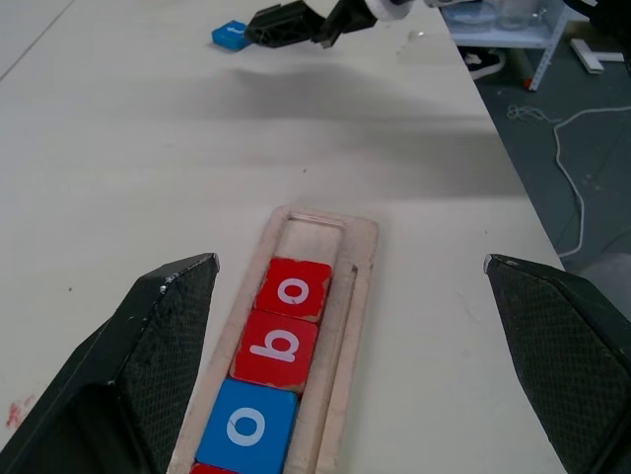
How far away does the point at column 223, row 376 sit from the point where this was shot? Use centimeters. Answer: 16.3 cm
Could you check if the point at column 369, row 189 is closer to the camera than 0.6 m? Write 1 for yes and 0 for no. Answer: 1
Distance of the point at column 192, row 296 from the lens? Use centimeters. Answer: 8.5 cm
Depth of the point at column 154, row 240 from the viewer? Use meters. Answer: 0.214 m
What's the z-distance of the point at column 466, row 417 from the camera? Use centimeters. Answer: 16.1 cm
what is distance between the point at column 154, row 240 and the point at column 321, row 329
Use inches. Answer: 4.2 in
